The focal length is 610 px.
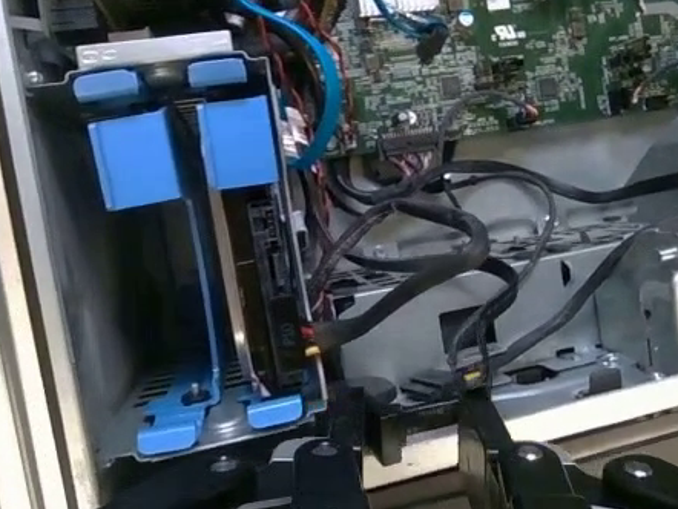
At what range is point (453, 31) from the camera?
1.093 ft

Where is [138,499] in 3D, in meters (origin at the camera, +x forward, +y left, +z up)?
(0.102, 0.033, -0.040)

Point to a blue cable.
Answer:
(330,91)

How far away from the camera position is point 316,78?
253mm

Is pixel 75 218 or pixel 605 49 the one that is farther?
pixel 605 49

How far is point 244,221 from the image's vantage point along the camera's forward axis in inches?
7.52

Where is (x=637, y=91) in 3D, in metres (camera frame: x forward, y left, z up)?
(0.352, -0.179, 0.098)

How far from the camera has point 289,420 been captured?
18.7 centimetres

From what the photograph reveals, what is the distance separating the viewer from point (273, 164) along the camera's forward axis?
187 millimetres

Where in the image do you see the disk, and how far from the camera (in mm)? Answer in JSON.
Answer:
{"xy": [264, 285], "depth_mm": 193}

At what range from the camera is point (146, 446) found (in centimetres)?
17.9

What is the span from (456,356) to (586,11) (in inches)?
9.05

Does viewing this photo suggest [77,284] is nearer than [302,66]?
Yes

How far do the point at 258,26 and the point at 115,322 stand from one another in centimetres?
12.8

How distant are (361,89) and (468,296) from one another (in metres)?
0.13

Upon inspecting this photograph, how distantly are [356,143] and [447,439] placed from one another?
0.19 m

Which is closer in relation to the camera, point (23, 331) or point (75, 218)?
point (75, 218)

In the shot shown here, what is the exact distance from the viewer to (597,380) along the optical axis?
0.20 meters

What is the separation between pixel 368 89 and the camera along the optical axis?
12.89 inches
